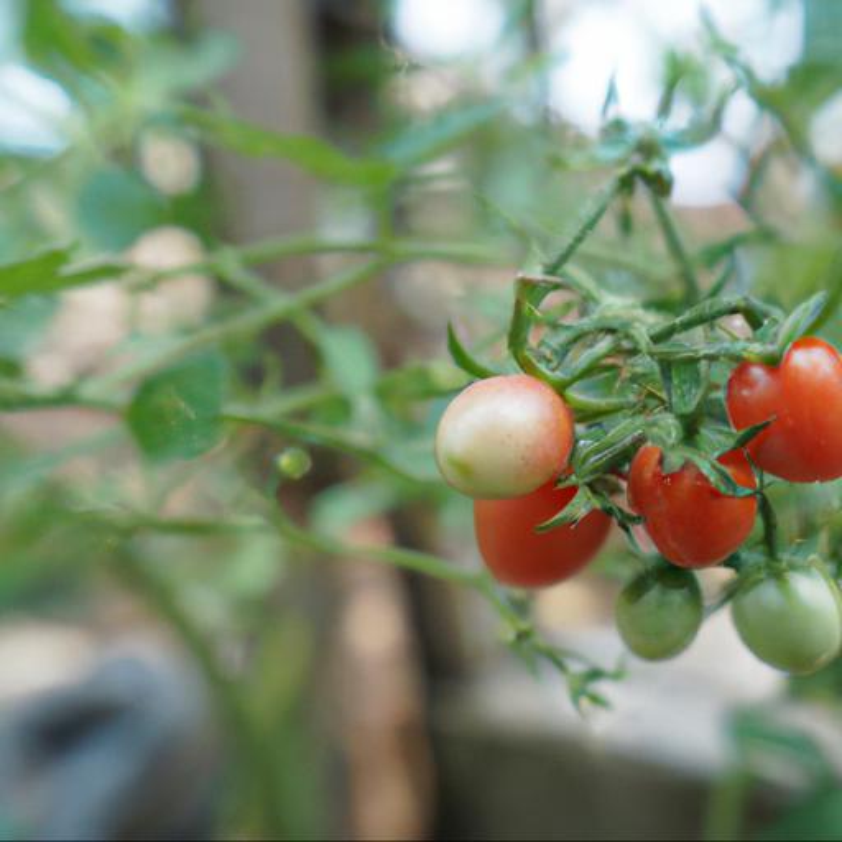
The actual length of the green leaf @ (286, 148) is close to 59 mm.
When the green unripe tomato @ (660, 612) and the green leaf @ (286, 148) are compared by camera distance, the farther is the green leaf.
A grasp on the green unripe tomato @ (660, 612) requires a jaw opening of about 15 mm.
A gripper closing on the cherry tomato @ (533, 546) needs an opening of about 23 mm.
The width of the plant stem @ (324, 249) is 4 mm.
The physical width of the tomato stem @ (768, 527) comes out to 2 mm.
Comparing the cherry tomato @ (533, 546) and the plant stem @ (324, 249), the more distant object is the plant stem.
